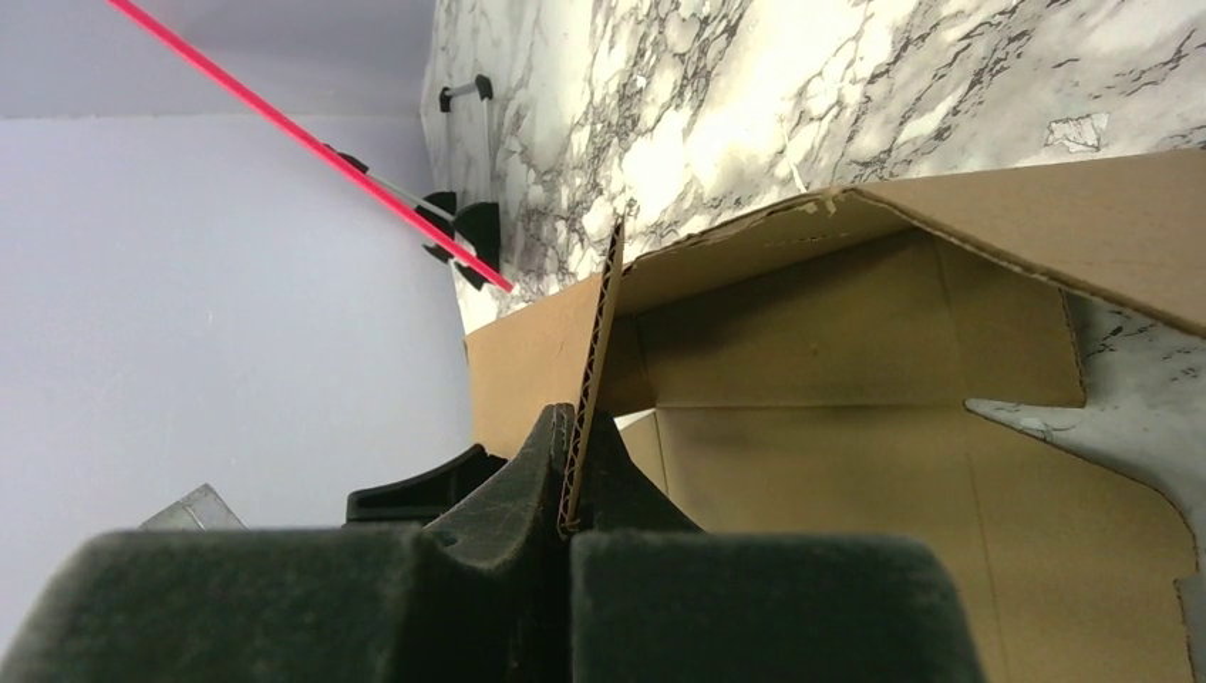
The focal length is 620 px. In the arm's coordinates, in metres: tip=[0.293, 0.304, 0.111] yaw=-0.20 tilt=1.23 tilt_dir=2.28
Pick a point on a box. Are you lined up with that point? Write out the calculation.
Box: pixel (805, 333)
Spot straight below the gripper: (863, 373)
Error right in the image ≈ -0.022 m
Error up in the image ≈ 0.008 m
Image right, in the arm's axes = (cos(yaw), sin(yaw)) = (cos(-0.20), sin(-0.20)) = (0.980, -0.199)
Image up, in the arm's axes = (-sin(yaw), cos(yaw)) = (0.199, 0.980)
Move = error right × image right + error up × image up = -0.022 × (0.980, -0.199) + 0.008 × (0.199, 0.980) = (-0.020, 0.012) m
Goal = tip + move = (0.293, 0.304) + (-0.020, 0.012) = (0.273, 0.316) m
Distance to move = √((-0.020)² + 0.012²) = 0.023 m
Lined up (within 0.02 m)? 0.023 ≥ 0.02, so no
